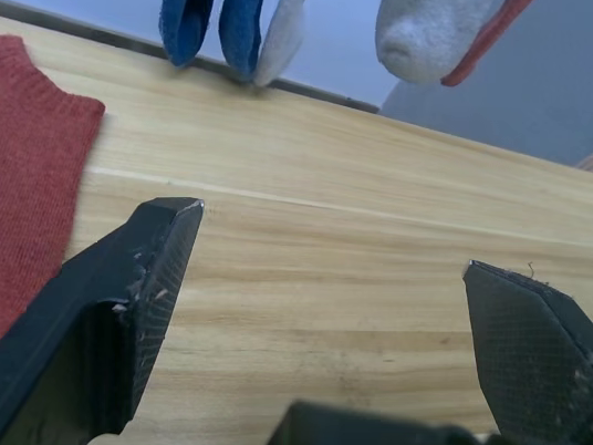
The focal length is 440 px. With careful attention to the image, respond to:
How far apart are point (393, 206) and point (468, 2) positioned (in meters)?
0.14

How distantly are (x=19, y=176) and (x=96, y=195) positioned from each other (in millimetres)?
35

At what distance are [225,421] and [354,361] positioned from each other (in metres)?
0.07

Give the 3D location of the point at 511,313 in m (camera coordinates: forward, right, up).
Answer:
(0.082, 0.041, -0.018)

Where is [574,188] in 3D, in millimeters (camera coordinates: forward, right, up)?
(354, 233, 28)

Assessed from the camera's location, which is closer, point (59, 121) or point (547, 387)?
point (547, 387)

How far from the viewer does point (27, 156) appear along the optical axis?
21.5 cm

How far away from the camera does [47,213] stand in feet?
0.67

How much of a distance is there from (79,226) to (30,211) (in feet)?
0.07

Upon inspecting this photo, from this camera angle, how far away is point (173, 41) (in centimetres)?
25.9

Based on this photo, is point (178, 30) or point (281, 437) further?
point (178, 30)

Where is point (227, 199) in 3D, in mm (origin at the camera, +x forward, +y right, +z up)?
(264, -42, 13)

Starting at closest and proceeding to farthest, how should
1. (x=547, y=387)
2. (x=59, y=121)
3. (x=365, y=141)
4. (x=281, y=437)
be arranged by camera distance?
1. (x=281, y=437)
2. (x=547, y=387)
3. (x=59, y=121)
4. (x=365, y=141)

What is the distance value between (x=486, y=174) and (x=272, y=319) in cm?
21.8

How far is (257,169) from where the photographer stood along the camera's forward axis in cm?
28.5

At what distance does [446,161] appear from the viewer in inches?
13.31

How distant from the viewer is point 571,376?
6.6 centimetres

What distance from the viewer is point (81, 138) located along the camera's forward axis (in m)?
0.23

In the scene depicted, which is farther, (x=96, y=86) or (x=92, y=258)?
(x=96, y=86)

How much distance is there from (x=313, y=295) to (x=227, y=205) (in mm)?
75

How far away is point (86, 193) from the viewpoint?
0.739ft

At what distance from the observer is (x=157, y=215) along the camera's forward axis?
3.15 inches

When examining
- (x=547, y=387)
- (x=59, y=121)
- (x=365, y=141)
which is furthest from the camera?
(x=365, y=141)
